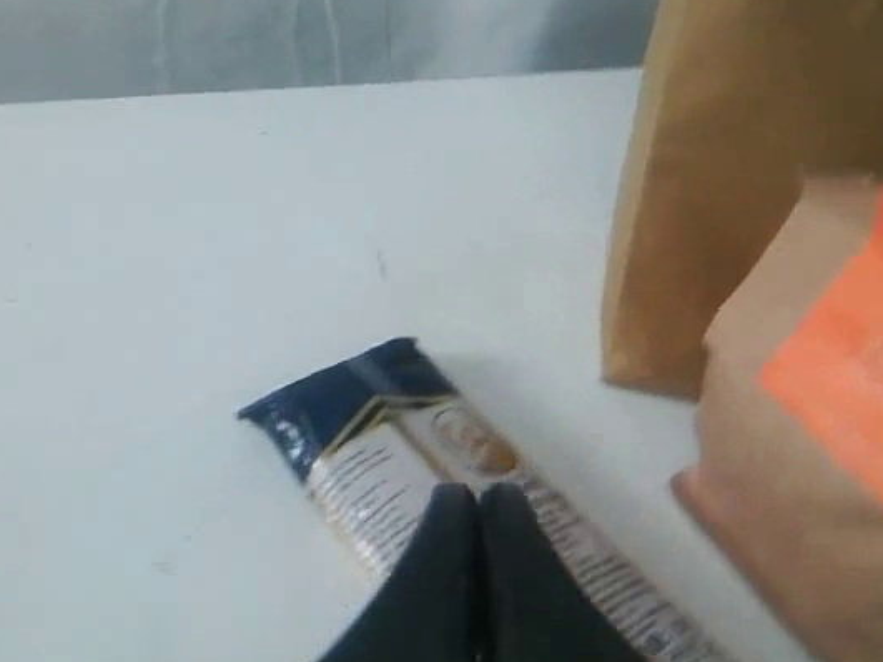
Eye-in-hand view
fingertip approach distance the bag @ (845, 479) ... 13.4 cm.
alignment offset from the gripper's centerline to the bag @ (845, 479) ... 12.1 cm right, 7.0 cm down.
